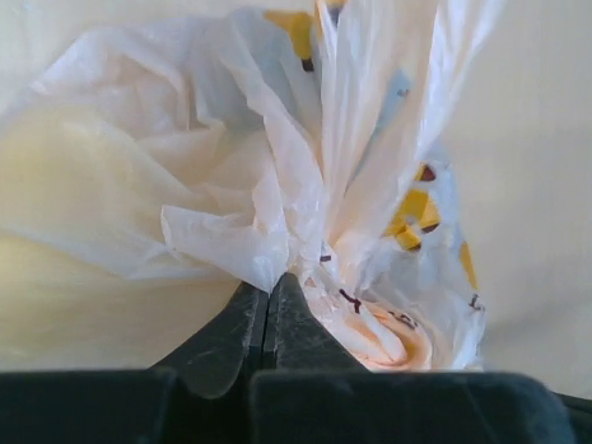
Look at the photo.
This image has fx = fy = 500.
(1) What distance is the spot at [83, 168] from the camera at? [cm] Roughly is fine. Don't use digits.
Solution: Nineteen centimetres
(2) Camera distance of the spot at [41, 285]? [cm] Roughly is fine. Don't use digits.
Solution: Nineteen centimetres
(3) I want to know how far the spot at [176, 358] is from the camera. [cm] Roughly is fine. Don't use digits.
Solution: Eight centimetres
